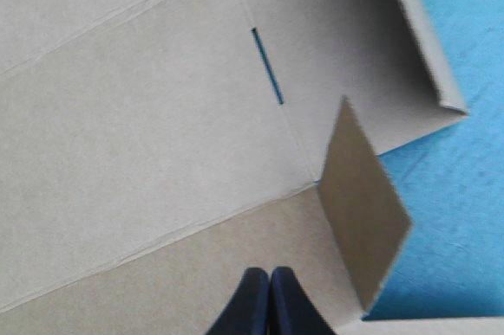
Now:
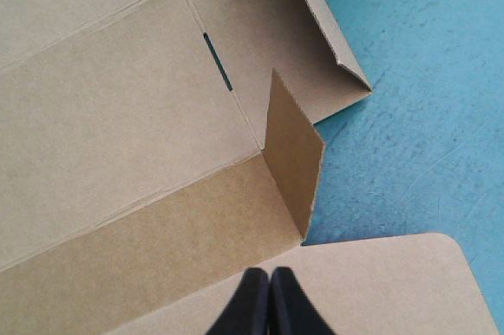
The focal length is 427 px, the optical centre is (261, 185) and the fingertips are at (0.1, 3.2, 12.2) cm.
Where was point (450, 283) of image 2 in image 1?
out of view
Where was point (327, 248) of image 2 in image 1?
[395, 325]
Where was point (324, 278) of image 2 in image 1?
out of view
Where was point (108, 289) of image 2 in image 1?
out of view
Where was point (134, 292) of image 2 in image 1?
out of view
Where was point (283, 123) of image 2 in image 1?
[350, 168]
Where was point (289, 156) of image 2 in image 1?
[356, 209]
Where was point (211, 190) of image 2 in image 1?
[251, 230]
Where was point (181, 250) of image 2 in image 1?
[214, 306]
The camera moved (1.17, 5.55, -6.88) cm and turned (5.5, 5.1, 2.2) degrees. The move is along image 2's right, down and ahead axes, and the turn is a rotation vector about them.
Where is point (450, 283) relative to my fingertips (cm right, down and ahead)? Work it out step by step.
Match in image 1: out of view, so can't triangulate
Depth by eye ≈ 29.7 cm
Right of the camera ≈ 13.0 cm
Down from the camera ≈ 6.7 cm
Offset = (right, down, depth) − fingertips = (13.0, 6.7, 29.7) − (0.1, 3.2, 12.2) = (12.9, 3.5, 17.5) cm
Is that point where the fingertips would close? no
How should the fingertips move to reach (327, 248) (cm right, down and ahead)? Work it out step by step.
Match in image 1: (395, 325)
Lens distortion: small
Without the rotation = (395, 325) rotated by (-5.5, -5.1, -2.2) degrees = (364, 363)
Disparity in y = 363 − 248 = 115 px
Pixels from centre = 363 − 185 = 178 px
Depth = (focal length × move down − pixels from centre × move ahead) ÷ disparity = (427 × 5.55 − 178 × (-6.88)) ÷ 115 = (2369.85 − (-1224.64)) ÷ 115 = 3594.49 ÷ 115 = 31.3 cm
Right of the camera = (x − centre x) × depth ÷ focal length = (327 − 261) × 31.3 ÷ 427 = 4.8 cm
Down from the camera = (y − centre y) × depth ÷ focal length = (248 − 185) × 31.3 ÷ 427 = 4.6 cm
Offset = (right, down, depth) − fingertips = (4.8, 4.6, 31.3) − (0.1, 3.2, 12.2) = (4.7, 1.4, 19.1) cm
Is that point where the fingertips would close? no
